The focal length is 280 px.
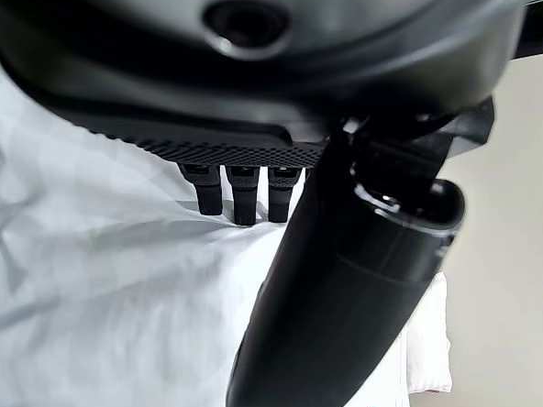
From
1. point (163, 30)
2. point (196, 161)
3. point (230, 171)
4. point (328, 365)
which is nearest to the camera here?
point (163, 30)

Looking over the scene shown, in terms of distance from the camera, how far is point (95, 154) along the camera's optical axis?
17.3cm

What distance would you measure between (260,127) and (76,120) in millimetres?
40

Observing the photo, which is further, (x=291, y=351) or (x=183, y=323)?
(x=183, y=323)

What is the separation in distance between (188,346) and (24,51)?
0.156 m

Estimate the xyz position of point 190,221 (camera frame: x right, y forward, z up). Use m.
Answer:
(-0.049, 0.169, -0.011)

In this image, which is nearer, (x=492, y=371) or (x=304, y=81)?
(x=304, y=81)

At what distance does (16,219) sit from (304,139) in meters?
0.205

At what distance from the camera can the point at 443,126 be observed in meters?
0.058

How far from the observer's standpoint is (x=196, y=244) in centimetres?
16.5

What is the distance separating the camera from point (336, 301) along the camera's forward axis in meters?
0.060

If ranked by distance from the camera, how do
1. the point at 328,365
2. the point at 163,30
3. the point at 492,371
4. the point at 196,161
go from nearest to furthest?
the point at 163,30
the point at 328,365
the point at 196,161
the point at 492,371

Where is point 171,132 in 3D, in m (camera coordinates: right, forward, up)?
(-0.023, 0.066, 0.016)

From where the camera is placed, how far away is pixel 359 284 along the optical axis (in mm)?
57

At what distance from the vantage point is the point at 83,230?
17.3cm

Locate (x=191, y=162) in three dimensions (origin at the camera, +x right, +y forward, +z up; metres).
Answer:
(-0.027, 0.094, 0.013)

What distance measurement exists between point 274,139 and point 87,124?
0.137 feet

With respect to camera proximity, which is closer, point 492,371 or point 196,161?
point 196,161

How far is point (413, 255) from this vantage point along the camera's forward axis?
0.053 metres

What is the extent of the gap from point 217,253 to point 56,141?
0.394ft

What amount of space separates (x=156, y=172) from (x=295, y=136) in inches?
5.09

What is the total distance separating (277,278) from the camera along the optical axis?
70 mm

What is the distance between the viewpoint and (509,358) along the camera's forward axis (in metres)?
0.892
